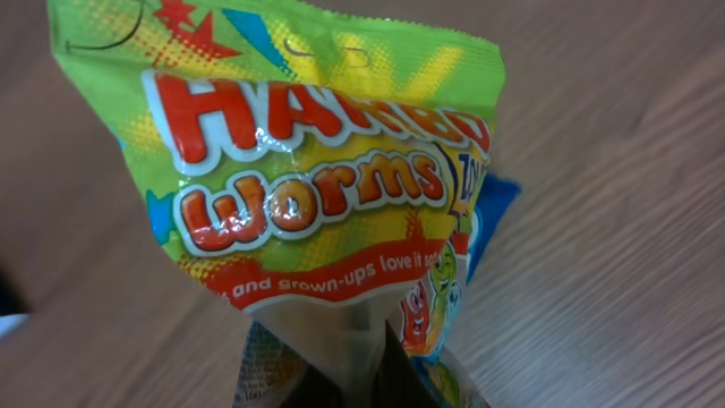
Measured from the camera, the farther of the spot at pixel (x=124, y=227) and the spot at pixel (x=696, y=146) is the spot at pixel (x=124, y=227).
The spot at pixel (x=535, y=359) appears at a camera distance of 11 inches.
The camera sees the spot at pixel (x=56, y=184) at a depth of 12 inches.
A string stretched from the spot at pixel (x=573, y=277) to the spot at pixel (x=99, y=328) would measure 16 inches.
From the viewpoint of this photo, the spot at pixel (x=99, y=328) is 13 inches away.
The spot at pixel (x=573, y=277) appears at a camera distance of 11 inches.
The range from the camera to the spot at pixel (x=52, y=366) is 13 inches.
